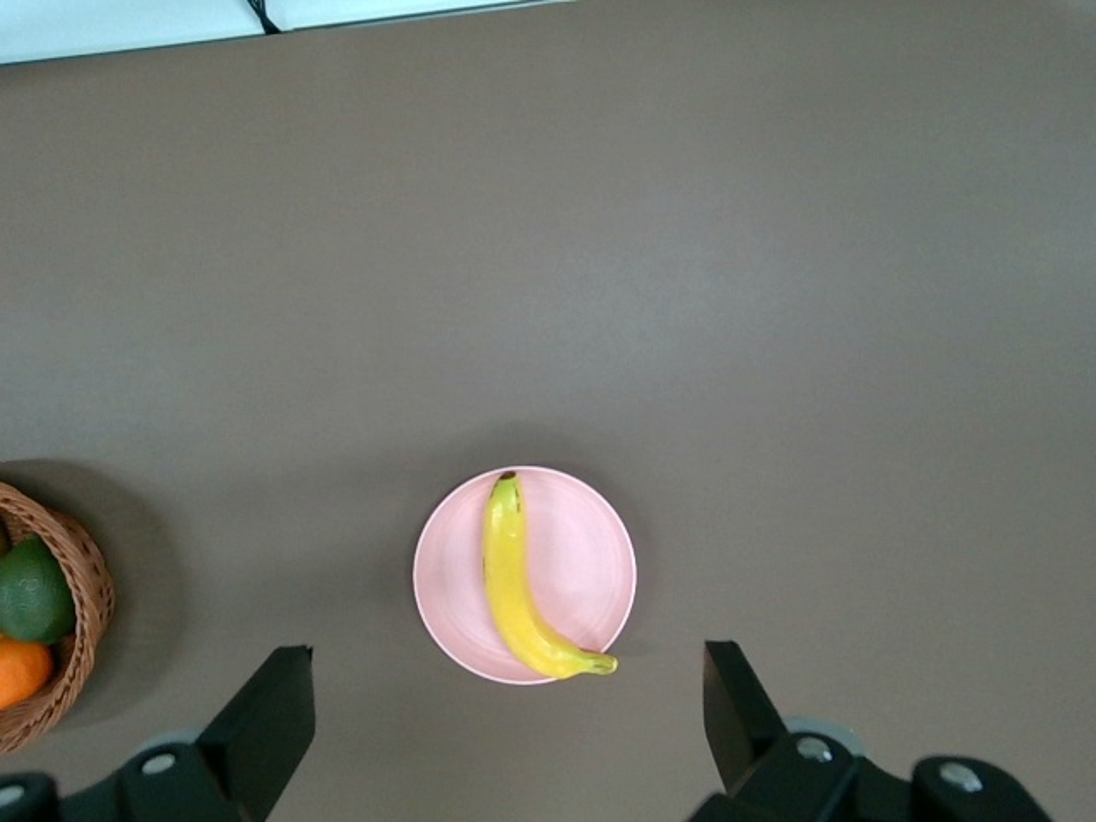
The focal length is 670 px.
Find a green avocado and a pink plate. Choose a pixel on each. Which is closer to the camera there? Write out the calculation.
Green avocado: at (36, 598), depth ≈ 53.1 cm
Pink plate: at (579, 547), depth ≈ 60.3 cm
Depths: 53.1 < 60.3
Answer: green avocado
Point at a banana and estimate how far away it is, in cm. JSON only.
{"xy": [531, 637], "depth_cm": 57.2}
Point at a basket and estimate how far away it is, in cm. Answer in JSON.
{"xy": [36, 714], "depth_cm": 54.8}
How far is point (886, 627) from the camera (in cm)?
61.8
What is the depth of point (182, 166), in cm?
58.3
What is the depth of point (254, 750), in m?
0.119
